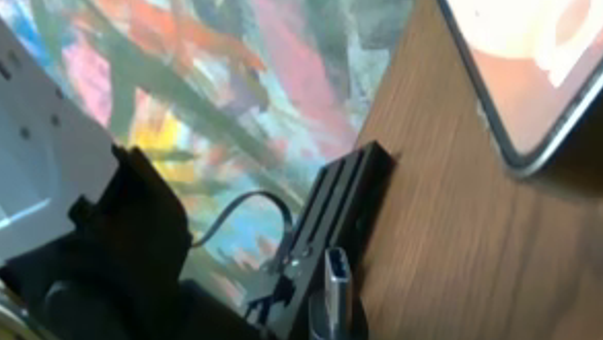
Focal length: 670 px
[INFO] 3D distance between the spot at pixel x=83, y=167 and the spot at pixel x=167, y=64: 81 centimetres
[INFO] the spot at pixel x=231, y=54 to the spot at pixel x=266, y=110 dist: 11 centimetres
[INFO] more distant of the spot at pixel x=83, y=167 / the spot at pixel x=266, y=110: the spot at pixel x=266, y=110
